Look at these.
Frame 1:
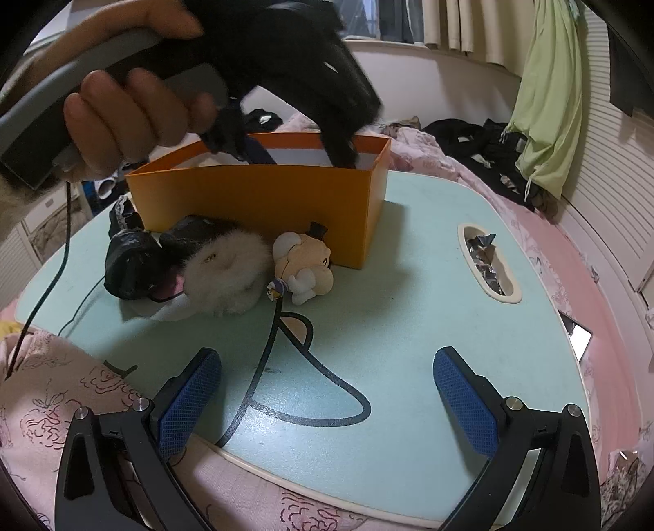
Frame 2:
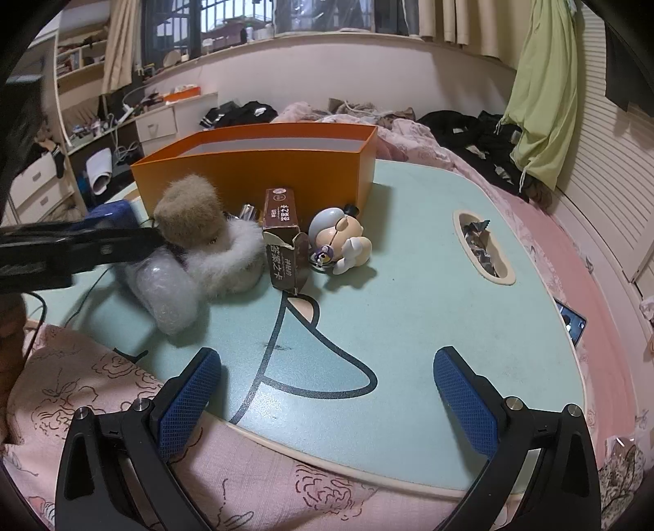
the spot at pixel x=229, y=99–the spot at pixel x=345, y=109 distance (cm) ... 80.5
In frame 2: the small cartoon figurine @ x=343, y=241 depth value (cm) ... 16.8
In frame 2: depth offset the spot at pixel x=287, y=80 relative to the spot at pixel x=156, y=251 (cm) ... 101.5
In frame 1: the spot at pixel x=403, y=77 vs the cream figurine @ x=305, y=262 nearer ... cream figurine @ x=305, y=262
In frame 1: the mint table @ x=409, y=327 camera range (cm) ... 14.6
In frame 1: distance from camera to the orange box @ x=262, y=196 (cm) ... 15.1
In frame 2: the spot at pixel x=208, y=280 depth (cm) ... 15.7
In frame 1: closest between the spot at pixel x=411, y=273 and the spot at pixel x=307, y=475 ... spot at pixel x=307, y=475
